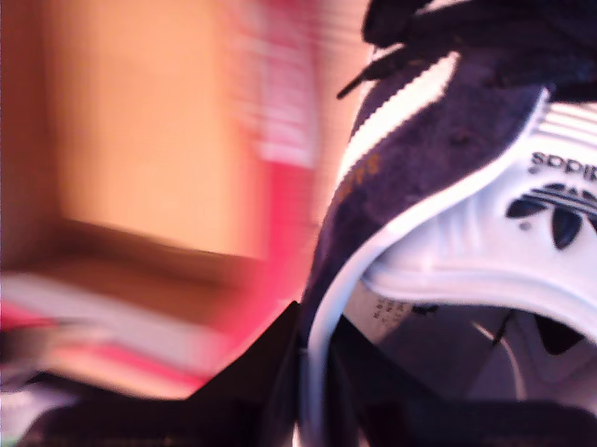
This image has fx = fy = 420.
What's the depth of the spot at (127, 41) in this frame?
12.1 in
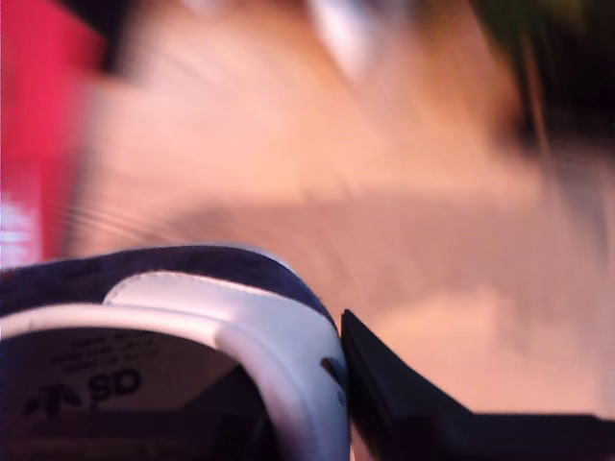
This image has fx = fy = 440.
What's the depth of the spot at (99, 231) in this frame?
13.7 in
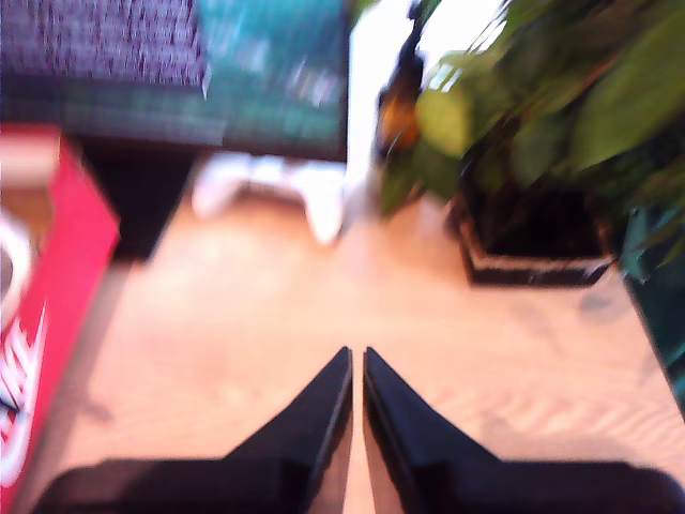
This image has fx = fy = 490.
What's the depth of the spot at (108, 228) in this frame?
17.8 in
